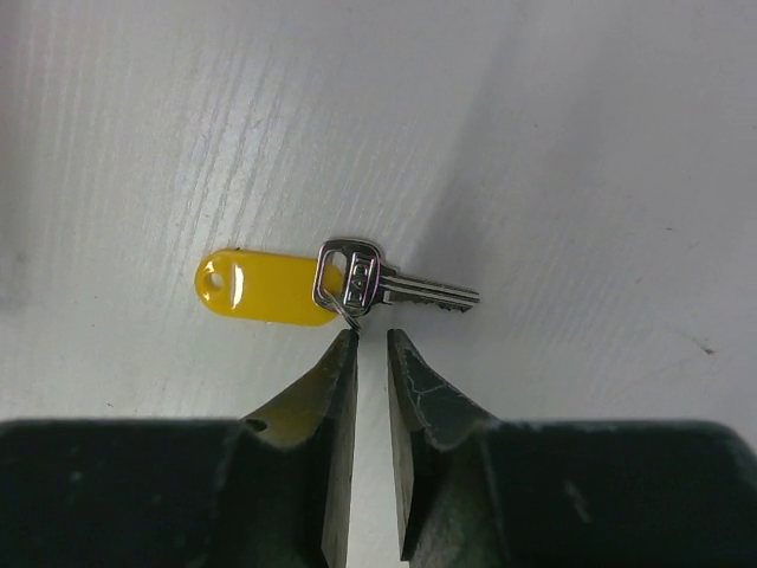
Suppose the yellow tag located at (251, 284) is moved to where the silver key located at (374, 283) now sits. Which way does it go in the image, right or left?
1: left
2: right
2
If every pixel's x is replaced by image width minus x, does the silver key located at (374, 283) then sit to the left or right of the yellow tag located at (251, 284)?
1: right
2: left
2
